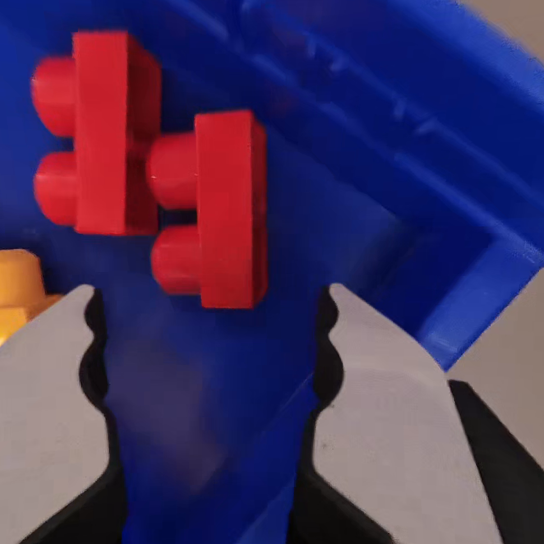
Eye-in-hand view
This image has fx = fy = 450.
Is distance camera to the surface at (513, 503) smaller than 2 inches? True or false?
Answer: false
What depth does the camera see the surface at (360, 269) at? No need to be exact.
Answer: About 7 inches.
please estimate depth for the surface at (413, 488)
No need to be exact.
Answer: Estimated at 3 inches.
How far back from the surface at (401, 495) is the surface at (61, 208) along the optical axis? No need to be exact.
Answer: That's about 3 inches.
Distance of the surface at (40, 216) from the lens? No need to be exact.
Answer: 7 inches, roughly.
Check whether the distance from the camera to the surface at (353, 515) is below 1.1 inches. True or false?
Answer: false
